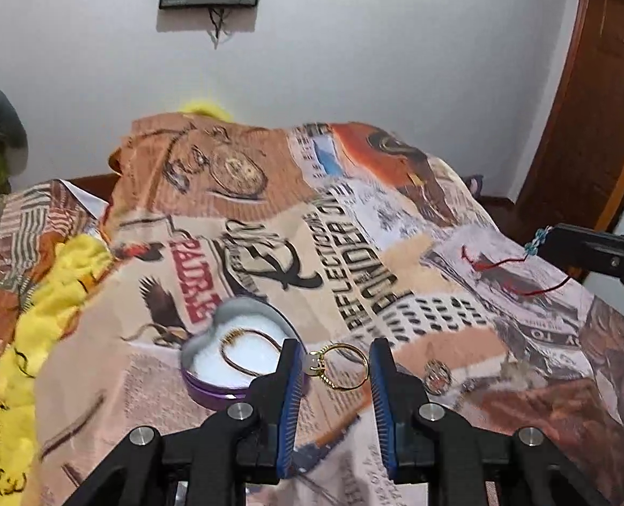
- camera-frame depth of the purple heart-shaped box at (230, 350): 25.1 cm
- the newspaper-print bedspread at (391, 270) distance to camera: 35.5 cm
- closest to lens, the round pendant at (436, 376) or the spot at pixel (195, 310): the round pendant at (436, 376)
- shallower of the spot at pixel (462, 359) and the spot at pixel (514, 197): the spot at pixel (462, 359)
